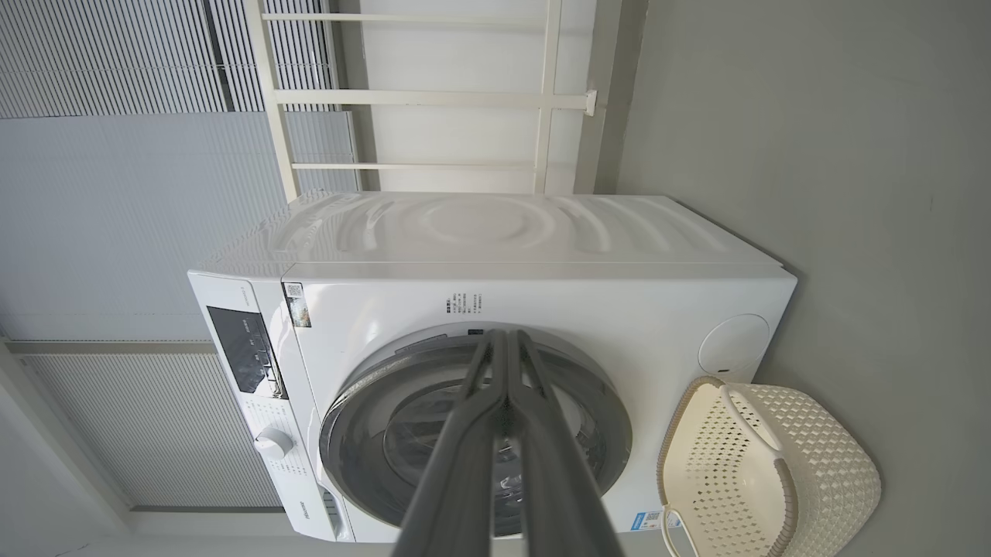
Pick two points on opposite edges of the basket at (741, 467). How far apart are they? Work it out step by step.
Physical size ≈ 29.7 cm
Endpoints: (658, 467), (875, 467)
Apparent size = 875 - 658 = 217 px
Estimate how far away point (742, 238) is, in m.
0.61
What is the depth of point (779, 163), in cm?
53.2
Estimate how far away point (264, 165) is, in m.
1.23
